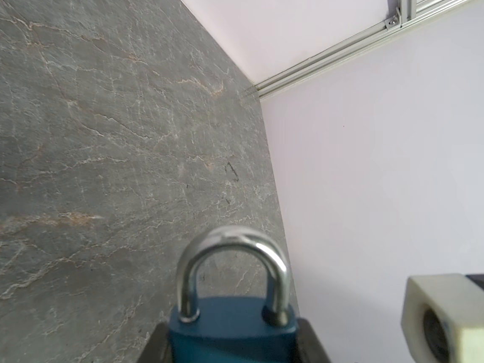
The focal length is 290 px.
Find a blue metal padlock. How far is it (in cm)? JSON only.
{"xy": [233, 345], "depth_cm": 7.7}
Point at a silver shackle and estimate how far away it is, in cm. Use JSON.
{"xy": [230, 236], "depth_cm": 7.4}
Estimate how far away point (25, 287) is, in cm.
19.4
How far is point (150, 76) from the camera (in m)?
0.38
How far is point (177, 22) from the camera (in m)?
0.49
